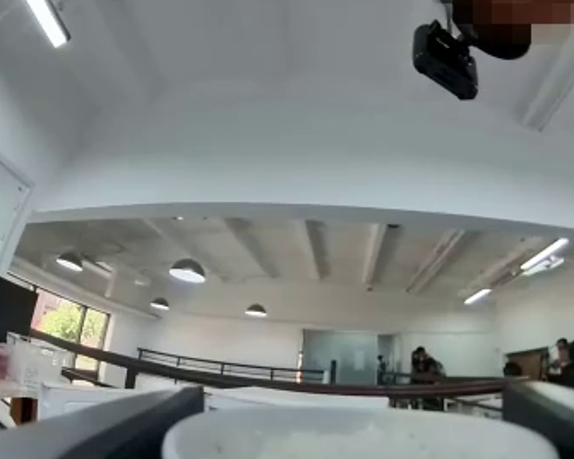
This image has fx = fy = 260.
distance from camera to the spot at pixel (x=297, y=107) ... 231cm
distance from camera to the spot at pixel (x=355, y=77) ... 239cm
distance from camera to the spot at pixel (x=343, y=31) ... 204cm
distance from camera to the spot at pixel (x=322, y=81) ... 246cm
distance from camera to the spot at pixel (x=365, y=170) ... 181cm
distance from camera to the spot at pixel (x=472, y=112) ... 199cm
